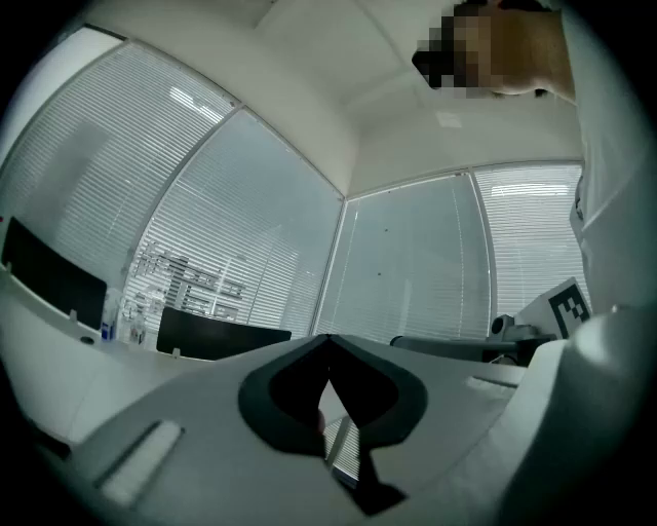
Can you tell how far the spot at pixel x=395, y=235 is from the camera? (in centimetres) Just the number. 103.4
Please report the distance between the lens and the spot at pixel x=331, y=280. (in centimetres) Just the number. 126.4
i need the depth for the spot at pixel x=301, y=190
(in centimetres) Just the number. 109.7
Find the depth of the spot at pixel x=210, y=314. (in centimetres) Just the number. 66.6
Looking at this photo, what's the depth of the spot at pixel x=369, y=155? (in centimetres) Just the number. 153.7
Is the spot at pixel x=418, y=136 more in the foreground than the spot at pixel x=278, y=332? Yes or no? no
